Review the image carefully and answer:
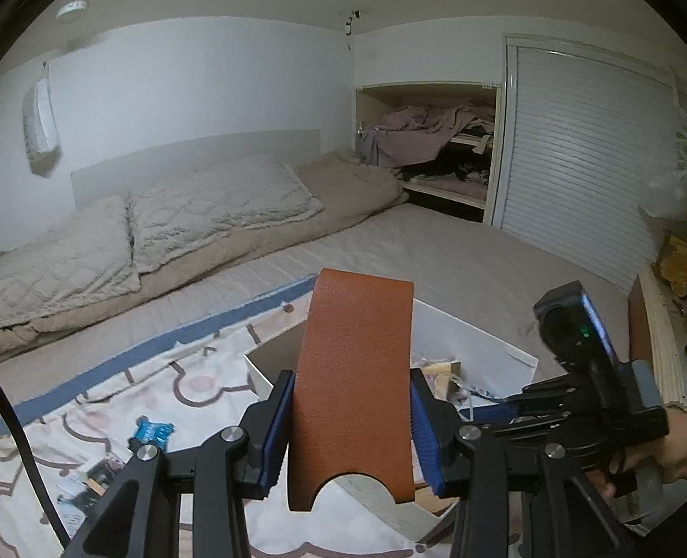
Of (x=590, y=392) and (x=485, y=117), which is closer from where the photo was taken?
(x=590, y=392)

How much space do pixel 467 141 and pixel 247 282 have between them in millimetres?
1005

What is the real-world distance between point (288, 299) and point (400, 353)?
59.0 centimetres

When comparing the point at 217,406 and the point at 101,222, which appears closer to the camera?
the point at 217,406

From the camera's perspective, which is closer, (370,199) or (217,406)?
(217,406)

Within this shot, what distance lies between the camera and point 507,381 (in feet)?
1.21

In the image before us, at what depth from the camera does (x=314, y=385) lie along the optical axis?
4.10 inches

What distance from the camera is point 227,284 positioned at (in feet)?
2.54

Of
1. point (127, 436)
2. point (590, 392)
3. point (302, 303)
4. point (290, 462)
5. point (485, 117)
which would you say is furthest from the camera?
point (485, 117)

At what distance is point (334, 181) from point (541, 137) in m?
0.88

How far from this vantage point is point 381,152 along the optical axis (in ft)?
4.67

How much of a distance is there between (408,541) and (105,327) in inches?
32.26

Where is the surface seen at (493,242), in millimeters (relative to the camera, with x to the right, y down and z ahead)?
(548, -143, 980)

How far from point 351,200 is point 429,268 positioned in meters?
0.50

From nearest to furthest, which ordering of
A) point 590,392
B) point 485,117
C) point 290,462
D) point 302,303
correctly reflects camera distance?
1. point 290,462
2. point 590,392
3. point 302,303
4. point 485,117

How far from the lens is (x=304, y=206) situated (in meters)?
1.04

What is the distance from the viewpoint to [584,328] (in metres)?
0.12

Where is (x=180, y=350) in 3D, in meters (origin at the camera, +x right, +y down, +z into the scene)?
(-0.306, 0.127, 0.477)

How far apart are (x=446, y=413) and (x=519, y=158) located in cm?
116.7

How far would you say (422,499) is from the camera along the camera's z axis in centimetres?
22.3

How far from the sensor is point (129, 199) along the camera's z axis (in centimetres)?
80.3

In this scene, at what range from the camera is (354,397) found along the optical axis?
0.10 m

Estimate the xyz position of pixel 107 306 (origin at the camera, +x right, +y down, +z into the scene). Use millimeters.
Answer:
(-654, 59, 619)
